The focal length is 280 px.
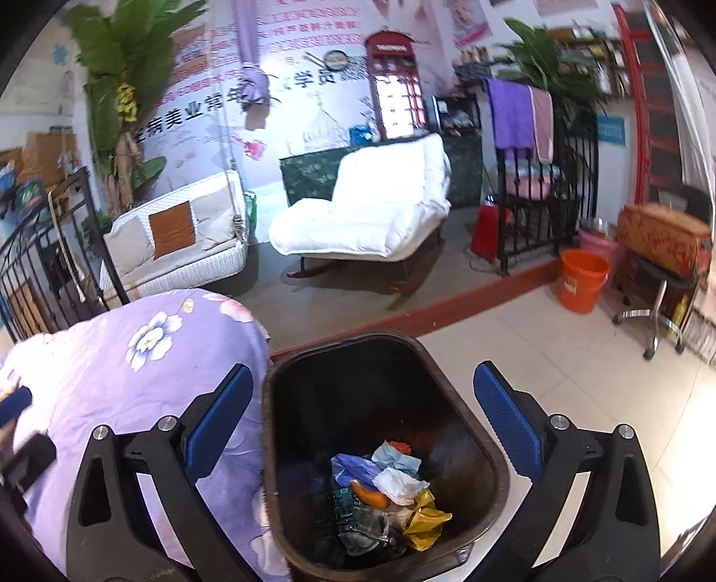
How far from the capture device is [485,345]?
1.12 m

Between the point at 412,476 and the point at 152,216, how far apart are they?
214.4cm

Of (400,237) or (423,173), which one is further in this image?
(423,173)

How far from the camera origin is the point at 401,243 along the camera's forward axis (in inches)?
41.18

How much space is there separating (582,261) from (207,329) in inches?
65.32

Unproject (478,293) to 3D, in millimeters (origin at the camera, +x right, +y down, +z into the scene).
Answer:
(556, 23, 1260)

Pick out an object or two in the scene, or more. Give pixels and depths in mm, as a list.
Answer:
- dark bin (483,452): 201 mm

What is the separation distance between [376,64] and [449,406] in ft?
9.55

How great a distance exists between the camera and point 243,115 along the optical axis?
79.10 inches

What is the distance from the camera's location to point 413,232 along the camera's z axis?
103.6 centimetres

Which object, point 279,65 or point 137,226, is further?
point 279,65

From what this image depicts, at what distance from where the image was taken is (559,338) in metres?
1.03

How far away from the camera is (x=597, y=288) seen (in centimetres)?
101.0

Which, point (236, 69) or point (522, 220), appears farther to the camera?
point (236, 69)

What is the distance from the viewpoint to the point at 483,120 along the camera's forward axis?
7.213ft

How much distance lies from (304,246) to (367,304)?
40.1cm

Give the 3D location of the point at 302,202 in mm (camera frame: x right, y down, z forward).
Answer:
(-328, -468, 1411)

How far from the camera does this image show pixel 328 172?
6.827 feet
